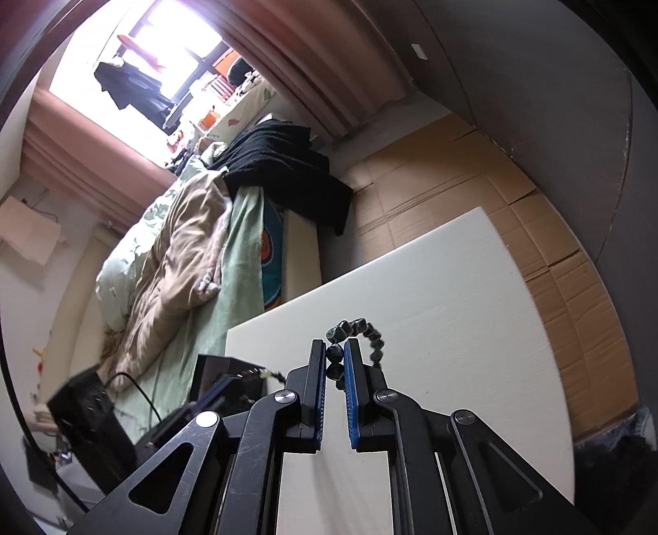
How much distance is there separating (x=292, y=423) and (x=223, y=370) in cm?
32.4

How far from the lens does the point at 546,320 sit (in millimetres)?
448

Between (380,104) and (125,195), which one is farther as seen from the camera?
(125,195)

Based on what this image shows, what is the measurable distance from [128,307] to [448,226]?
1.485 metres

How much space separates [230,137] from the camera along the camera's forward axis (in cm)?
137.4

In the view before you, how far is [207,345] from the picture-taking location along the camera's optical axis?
0.450 metres

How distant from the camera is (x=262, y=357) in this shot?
33.9 cm

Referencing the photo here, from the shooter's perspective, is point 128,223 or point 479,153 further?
point 128,223

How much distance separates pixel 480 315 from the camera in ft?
0.623

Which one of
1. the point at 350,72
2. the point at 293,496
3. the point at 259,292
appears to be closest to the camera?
the point at 293,496

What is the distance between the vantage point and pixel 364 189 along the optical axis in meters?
1.088

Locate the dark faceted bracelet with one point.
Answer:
(362, 329)

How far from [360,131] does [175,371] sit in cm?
154.1

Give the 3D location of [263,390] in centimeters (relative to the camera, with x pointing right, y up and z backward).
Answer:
(-9.3, -14.4, -31.0)

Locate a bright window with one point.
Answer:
(165, 45)

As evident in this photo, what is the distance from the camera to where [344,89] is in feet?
3.720

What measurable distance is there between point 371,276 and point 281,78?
4.497 feet

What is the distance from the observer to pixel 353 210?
107.0 centimetres

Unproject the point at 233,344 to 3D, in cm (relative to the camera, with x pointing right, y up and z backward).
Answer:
(-16.9, -10.4, -39.7)
